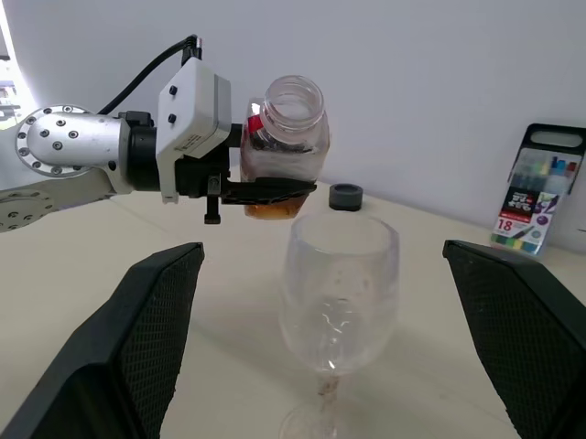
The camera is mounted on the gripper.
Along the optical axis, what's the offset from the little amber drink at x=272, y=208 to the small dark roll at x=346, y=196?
37 cm
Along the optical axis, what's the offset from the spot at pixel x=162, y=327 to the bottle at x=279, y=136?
15 cm
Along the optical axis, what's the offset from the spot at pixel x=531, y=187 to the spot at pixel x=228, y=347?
-17 cm
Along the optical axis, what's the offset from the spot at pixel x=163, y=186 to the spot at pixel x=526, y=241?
26 cm
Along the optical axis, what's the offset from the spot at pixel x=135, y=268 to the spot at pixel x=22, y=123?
16 cm
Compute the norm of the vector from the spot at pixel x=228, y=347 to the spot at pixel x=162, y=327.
29 cm
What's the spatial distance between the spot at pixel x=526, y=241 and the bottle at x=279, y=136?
45 cm
